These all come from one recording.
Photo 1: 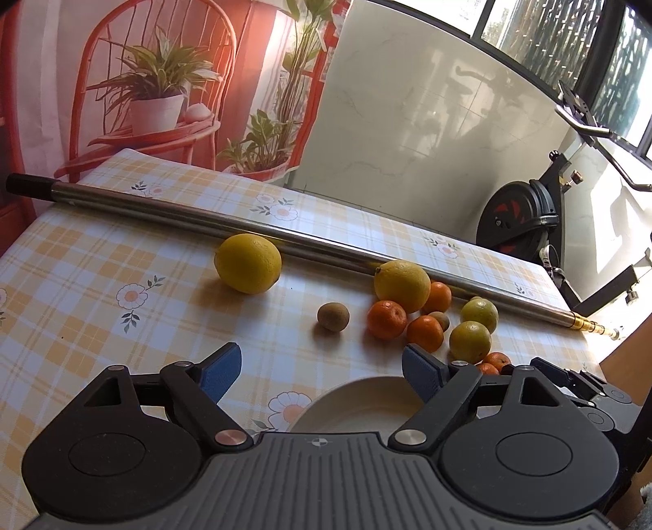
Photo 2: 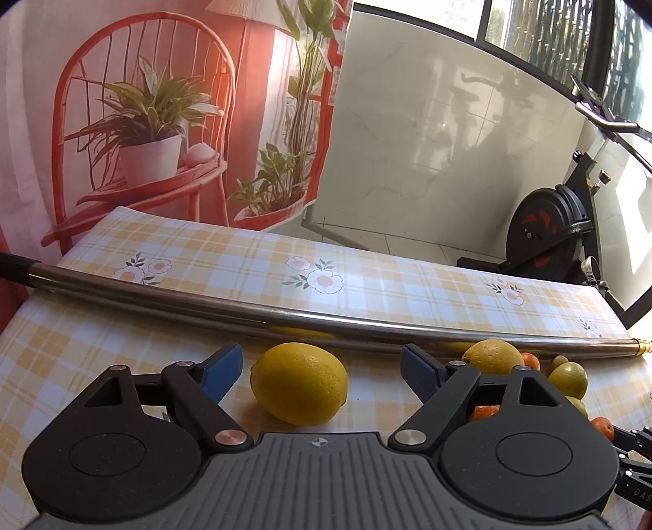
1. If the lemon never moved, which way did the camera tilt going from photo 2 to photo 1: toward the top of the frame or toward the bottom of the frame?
toward the bottom of the frame
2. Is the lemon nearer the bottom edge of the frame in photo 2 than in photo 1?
yes
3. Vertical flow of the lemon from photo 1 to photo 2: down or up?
down
